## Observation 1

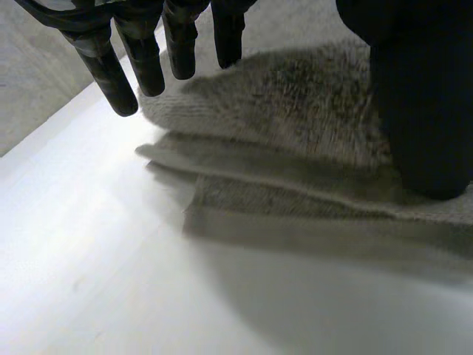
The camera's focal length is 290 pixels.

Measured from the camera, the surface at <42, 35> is 55.0 centimetres away.
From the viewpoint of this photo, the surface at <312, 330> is 13.0 centimetres away.
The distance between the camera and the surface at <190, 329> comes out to 14.7 centimetres.
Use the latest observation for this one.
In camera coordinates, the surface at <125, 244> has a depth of 20.2 centimetres.
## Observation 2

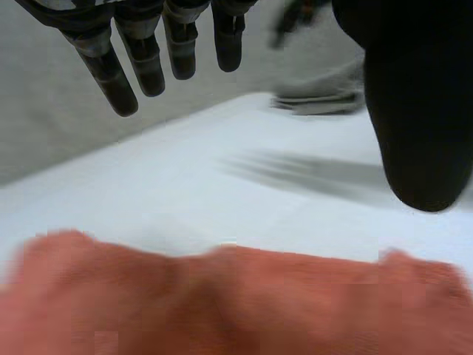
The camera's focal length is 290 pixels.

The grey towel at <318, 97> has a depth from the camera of 61.6 centimetres.
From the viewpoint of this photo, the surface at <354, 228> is 27.7 centimetres away.
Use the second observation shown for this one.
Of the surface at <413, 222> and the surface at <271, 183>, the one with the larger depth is the surface at <271, 183>.
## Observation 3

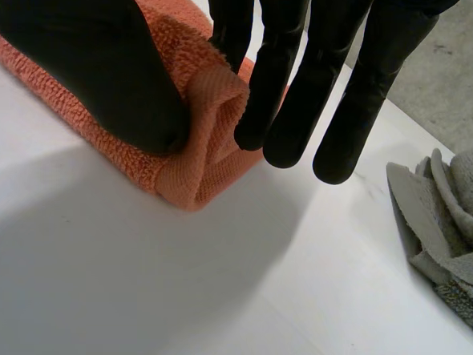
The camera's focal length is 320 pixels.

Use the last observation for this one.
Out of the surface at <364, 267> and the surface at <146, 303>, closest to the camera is the surface at <146, 303>.
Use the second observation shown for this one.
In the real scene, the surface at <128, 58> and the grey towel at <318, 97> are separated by 45.2 centimetres, point to point.
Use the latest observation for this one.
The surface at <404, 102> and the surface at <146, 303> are 58.6 centimetres apart.
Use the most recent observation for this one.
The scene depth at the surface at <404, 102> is 55.3 centimetres.
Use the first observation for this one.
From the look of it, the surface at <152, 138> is 28.1 centimetres from the camera.
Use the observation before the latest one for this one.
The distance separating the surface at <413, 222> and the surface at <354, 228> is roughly 5.4 centimetres.
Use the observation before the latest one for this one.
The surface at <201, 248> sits 29.0 centimetres from the camera.
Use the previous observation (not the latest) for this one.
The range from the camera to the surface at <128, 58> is 68.6 centimetres.
